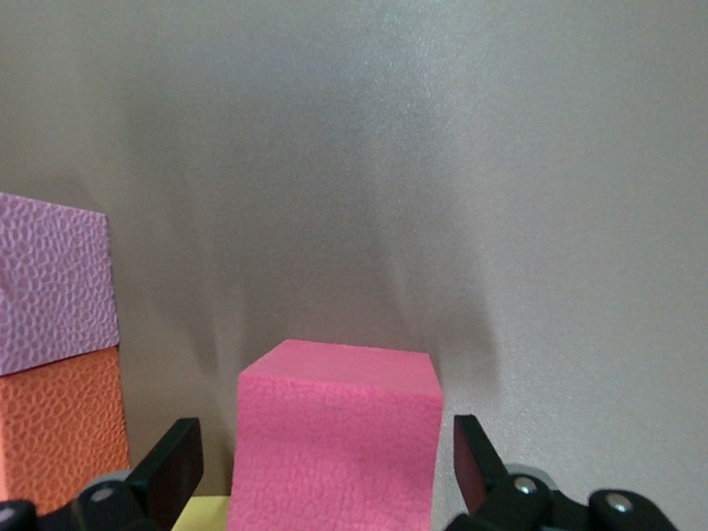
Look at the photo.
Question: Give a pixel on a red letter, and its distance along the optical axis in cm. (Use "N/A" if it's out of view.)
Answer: N/A

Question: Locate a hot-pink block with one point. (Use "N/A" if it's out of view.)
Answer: (x=337, y=431)

